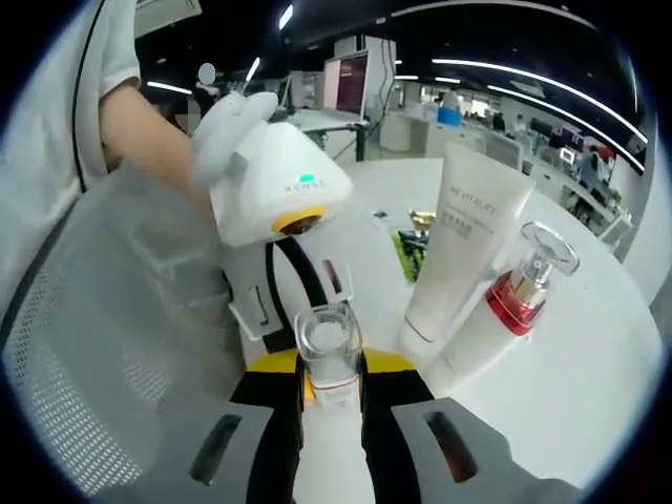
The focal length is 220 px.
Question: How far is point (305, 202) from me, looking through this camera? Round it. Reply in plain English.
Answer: Its depth is about 9 cm.

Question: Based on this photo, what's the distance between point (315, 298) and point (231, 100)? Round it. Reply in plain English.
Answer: 14 cm or so.

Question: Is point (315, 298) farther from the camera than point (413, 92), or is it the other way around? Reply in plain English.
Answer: Point (413, 92) lies farther out.

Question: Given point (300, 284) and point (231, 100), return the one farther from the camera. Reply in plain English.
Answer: Point (300, 284) lies farther out.

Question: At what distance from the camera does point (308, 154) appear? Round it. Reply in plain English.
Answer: Close to 9 cm.

